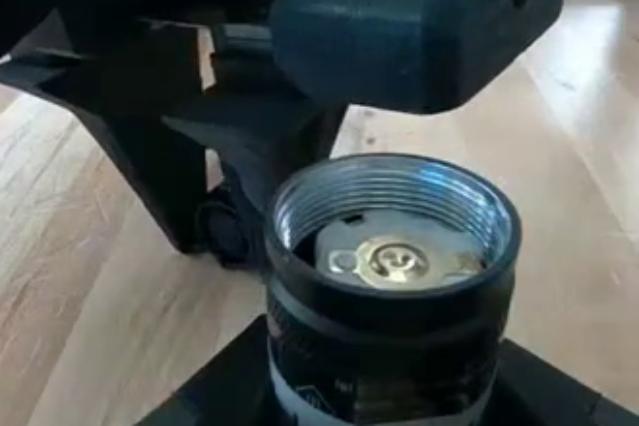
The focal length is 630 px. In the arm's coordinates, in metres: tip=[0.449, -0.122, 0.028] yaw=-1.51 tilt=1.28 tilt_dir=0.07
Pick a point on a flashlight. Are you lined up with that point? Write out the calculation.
Flashlight: at (395, 231)
Spot straight below the gripper: (361, 343)
Gap right in the image: about 0.002 m
Gap up in the image: about -0.012 m (measured parallel to the ground, though from here the point appears above the landing spot)
Image right, in the arm's axes = (cos(yaw), sin(yaw)) = (cos(-1.51), sin(-1.51)) = (0.061, -0.998)
Image up, in the arm's axes = (-sin(yaw), cos(yaw)) = (0.998, 0.061)
Move = gap right * image right + gap up * image up = 0.002 * (0.061, -0.998) + (-0.012) * (0.998, 0.061) = (-0.012, -0.003) m
New position = tip + move = (0.449, -0.122) + (-0.012, -0.003) = (0.437, -0.125) m
Length of the move = sqrt((-0.012)^2 + (-0.003)^2) = 0.012 m
Lined up (within 0.02 m)? 0.012 < 0.02, so yes
